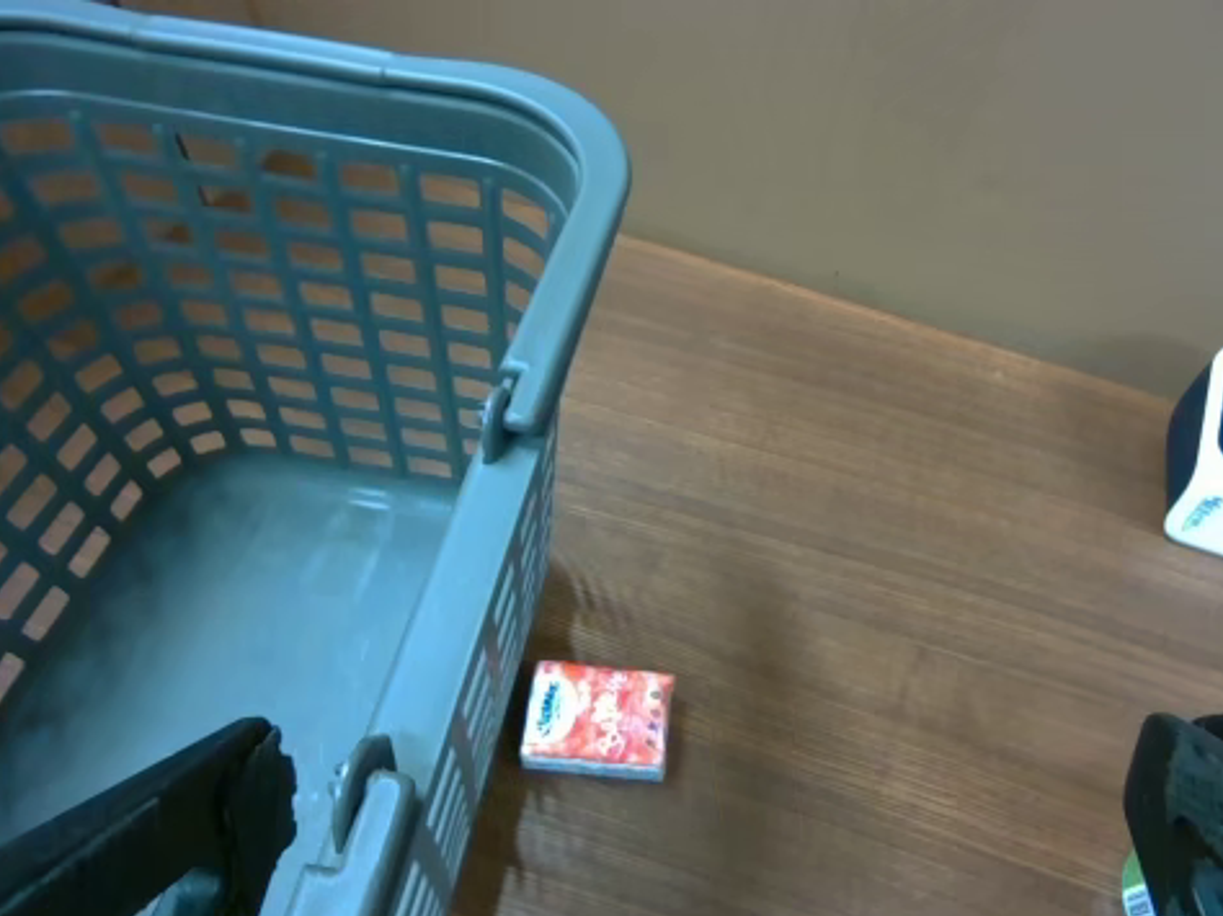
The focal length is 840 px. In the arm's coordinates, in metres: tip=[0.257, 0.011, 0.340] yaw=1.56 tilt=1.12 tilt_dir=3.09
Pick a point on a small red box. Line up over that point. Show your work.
Small red box: at (597, 708)
Where the gripper would land: below the image
Error right in the image ≈ -0.026 m
Error up in the image ≈ 0.136 m
Image right, in the arm's axes = (cos(yaw), sin(yaw)) = (cos(1.56), sin(1.56)) = (0.011, 1.000)
Image up, in the arm's axes = (-sin(yaw), cos(yaw)) = (-1.000, 0.011)
Move = error right × image right + error up × image up = -0.026 × (0.011, 1.000) + 0.136 × (-1.000, 0.011) = (-0.136, -0.025) m
New position = tip + move = (0.257, 0.011) + (-0.136, -0.025) = (0.121, -0.014) m
Length of the move = √((-0.136)² + (-0.025)²) = 0.138 m
Lined up already (within 0.02 m)? 0.138 ≥ 0.02, so no
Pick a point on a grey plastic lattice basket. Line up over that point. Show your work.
Grey plastic lattice basket: at (248, 236)
Where the gripper would land: below the image
Error right in the image ≈ -0.203 m
Error up in the image ≈ 0.294 m
Image right, in the arm's axes = (cos(yaw), sin(yaw)) = (cos(1.56), sin(1.56)) = (0.011, 1.000)
Image up, in the arm's axes = (-sin(yaw), cos(yaw)) = (-1.000, 0.011)
Move = error right × image right + error up × image up = -0.203 × (0.011, 1.000) + 0.294 × (-1.000, 0.011) = (-0.296, -0.200) m
New position = tip + move = (0.257, 0.011) + (-0.296, -0.200) = (-0.039, -0.189) m
Length of the move = √((-0.296)² + (-0.200)²) = 0.357 m
Lined up already (within 0.02 m)? 0.357 ≥ 0.02, so no
